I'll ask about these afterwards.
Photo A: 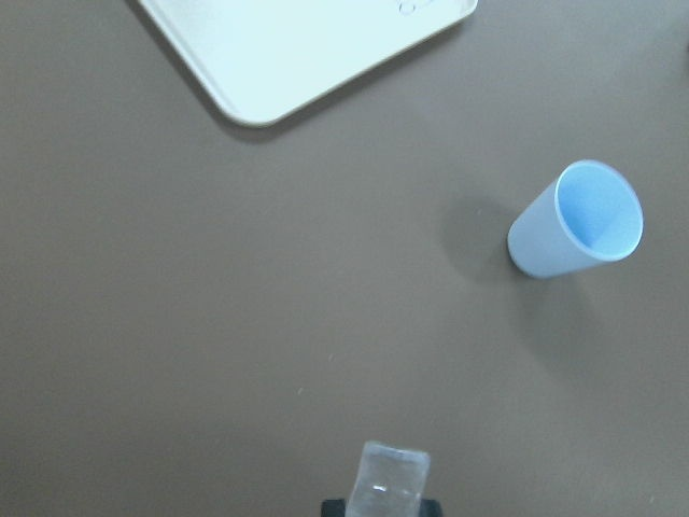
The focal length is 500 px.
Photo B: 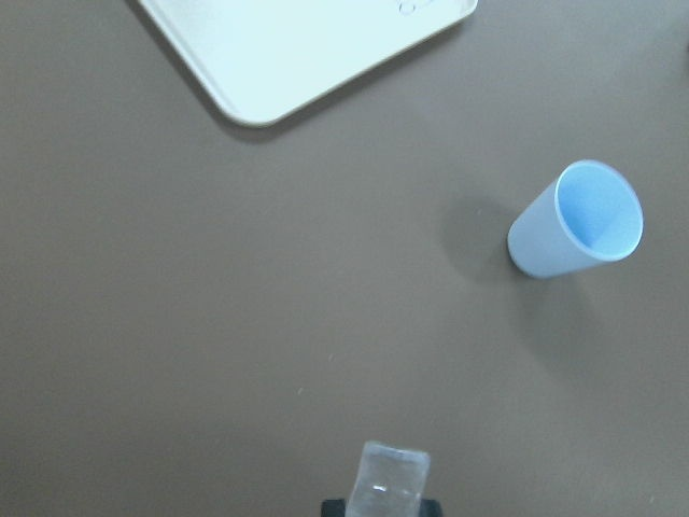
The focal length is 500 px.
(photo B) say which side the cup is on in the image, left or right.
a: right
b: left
a

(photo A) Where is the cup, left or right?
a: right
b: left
a

